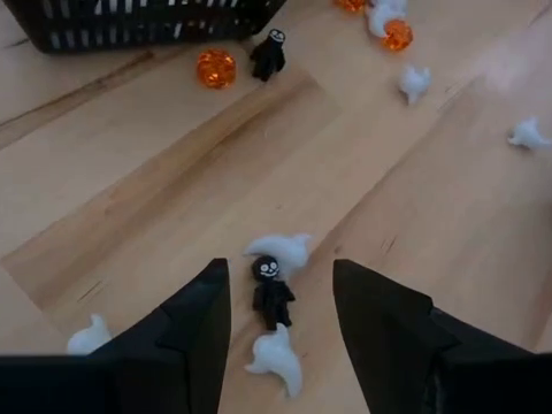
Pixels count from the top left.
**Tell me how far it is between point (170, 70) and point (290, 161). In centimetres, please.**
8.6 centimetres

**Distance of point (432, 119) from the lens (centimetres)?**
27.4 centimetres

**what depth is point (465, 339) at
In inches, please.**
2.5 inches

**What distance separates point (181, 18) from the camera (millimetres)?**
196 millimetres

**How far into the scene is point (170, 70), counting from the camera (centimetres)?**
21.1 centimetres

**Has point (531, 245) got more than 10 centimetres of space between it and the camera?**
yes

